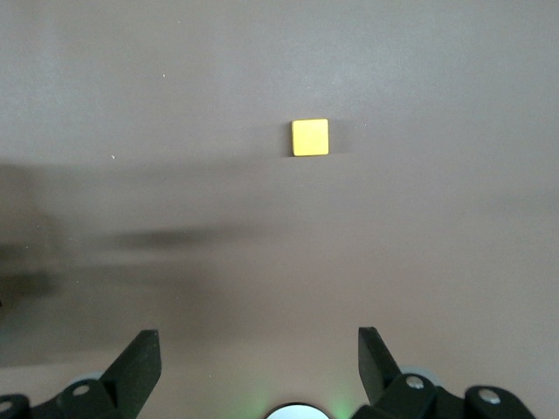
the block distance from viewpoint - 48.2 centimeters
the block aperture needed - 5.0 centimeters
